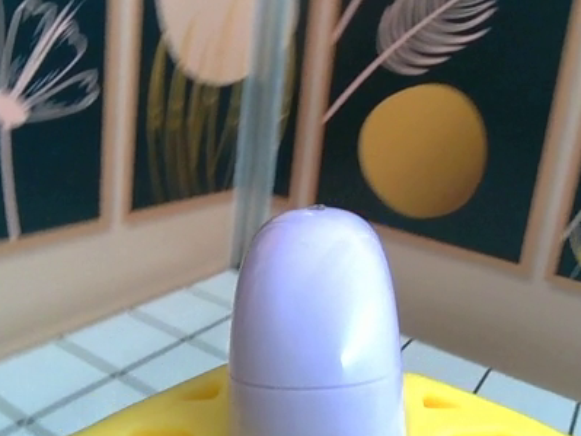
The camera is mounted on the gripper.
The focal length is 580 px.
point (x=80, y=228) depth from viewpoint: 67.3cm
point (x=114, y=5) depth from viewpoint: 62.9cm
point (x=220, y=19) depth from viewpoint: 77.4cm
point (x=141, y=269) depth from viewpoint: 77.0cm
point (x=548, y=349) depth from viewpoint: 71.0cm
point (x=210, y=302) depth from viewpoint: 77.1cm
